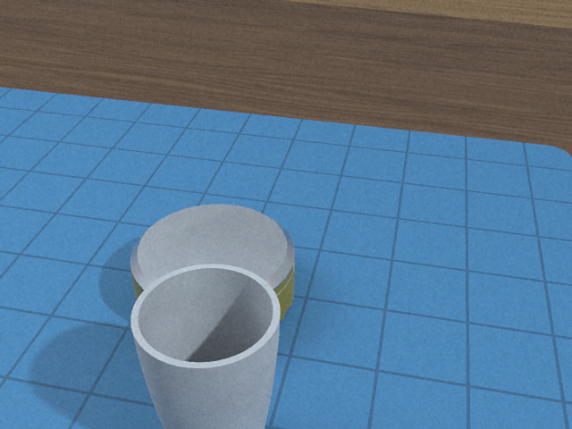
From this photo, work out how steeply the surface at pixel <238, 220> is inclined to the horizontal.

0 deg

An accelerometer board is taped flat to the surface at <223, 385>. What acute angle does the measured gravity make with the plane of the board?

3 deg

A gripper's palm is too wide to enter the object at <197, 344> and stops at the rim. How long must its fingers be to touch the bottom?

8 cm

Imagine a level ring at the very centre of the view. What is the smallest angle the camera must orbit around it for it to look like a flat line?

35 deg

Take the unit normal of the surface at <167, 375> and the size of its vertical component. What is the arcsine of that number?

2 deg

